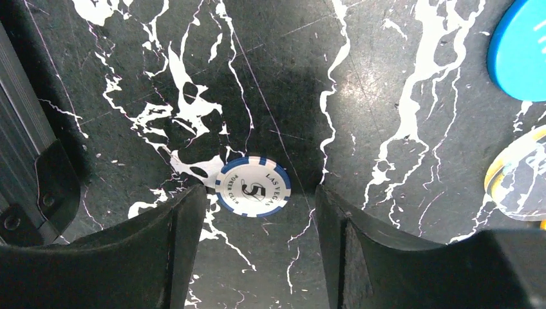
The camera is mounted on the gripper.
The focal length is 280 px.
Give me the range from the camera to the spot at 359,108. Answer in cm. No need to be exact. The camera is 12 cm from the spot at 359,108.
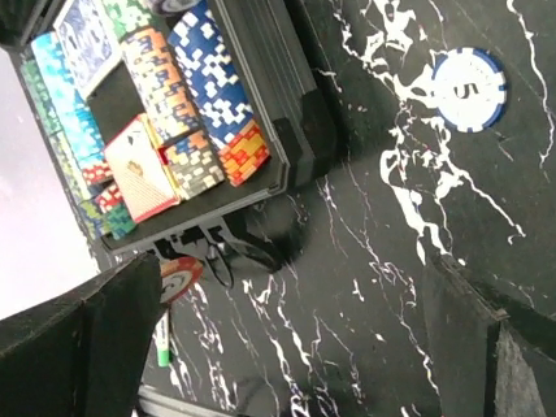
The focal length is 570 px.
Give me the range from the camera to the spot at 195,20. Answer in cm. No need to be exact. The camera is 31 cm from the spot at 195,20.
